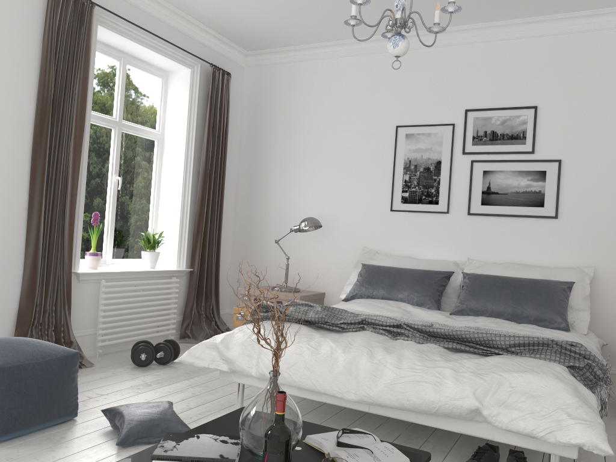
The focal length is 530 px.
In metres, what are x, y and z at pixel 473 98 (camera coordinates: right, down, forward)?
(1.47, -1.17, 4.73)

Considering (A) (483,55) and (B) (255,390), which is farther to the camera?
(A) (483,55)

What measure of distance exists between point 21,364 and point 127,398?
852 mm

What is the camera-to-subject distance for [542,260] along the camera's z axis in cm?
441

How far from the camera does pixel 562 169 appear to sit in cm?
438

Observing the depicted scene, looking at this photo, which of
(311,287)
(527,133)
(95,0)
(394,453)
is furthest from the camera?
(311,287)

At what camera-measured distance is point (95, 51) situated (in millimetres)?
4163

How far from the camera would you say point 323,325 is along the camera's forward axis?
3.24 m

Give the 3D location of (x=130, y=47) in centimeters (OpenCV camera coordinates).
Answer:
(-155, -160, 467)

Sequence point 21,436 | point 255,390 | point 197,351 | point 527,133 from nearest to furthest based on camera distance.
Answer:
point 21,436 < point 197,351 < point 255,390 < point 527,133

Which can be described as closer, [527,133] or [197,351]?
[197,351]

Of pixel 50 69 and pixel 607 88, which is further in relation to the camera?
pixel 607 88

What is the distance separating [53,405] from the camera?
8.73ft

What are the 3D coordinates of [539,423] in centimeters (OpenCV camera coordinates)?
(95, 79, 218)

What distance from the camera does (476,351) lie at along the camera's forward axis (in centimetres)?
280

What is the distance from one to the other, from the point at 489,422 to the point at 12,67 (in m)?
3.58

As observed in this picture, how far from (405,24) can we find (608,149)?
8.33 feet

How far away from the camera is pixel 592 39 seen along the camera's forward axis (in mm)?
4317

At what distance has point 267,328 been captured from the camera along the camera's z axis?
308 cm

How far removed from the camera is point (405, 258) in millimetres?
4696

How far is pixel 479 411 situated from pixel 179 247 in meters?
3.50

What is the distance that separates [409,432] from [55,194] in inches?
114

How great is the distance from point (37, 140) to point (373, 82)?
9.94 feet
